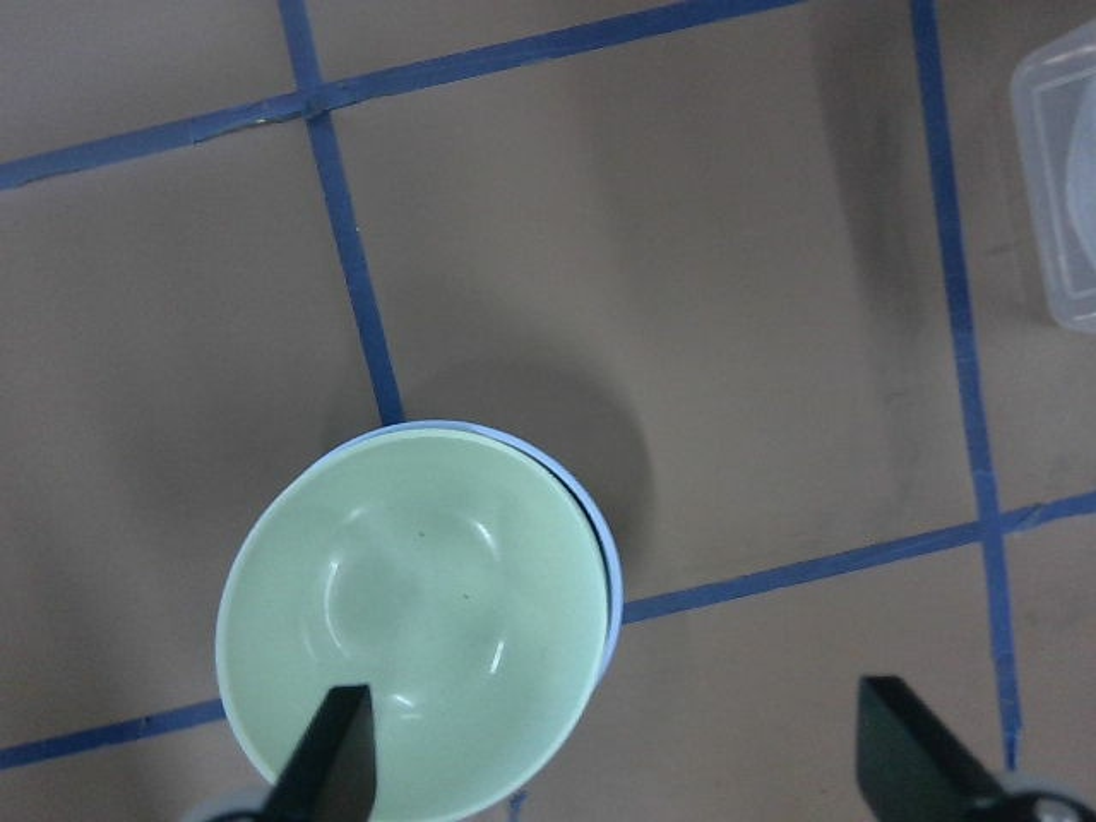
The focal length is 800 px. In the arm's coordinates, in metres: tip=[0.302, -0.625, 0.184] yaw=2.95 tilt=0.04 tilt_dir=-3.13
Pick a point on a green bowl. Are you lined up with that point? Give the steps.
Green bowl: at (428, 569)
Where the gripper would land: (570, 527)
Gap right in the image ≈ -0.058 m
Gap up in the image ≈ -0.027 m
Image right, in the arm's axes = (cos(yaw), sin(yaw)) = (cos(2.95), sin(2.95)) = (-0.982, 0.190)
Image up, in the arm's axes = (-sin(yaw), cos(yaw)) = (-0.190, -0.982)
Move = gap right × image right + gap up × image up = -0.058 × (-0.982, 0.190) + (-0.027) × (-0.190, -0.982) = (0.062, 0.015) m
Target = tip + move = (0.302, -0.625) + (0.062, 0.015) = (0.364, -0.610) m
Distance to move = √(0.062² + 0.015²) = 0.064 m
Lined up (within 0.02 m)? 0.064 ≥ 0.02, so no
